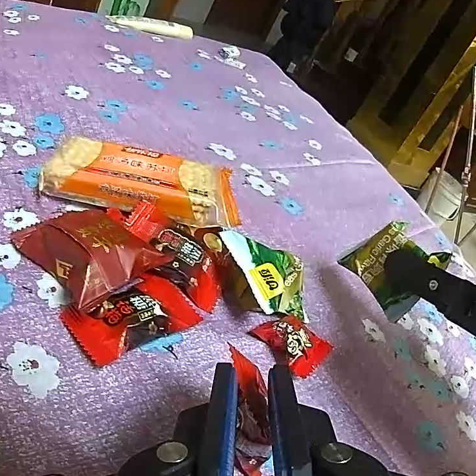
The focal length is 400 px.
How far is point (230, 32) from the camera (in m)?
4.10
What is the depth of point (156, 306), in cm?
18.4
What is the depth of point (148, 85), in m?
0.39
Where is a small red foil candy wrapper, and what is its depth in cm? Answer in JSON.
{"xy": [288, 333], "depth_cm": 20.3}
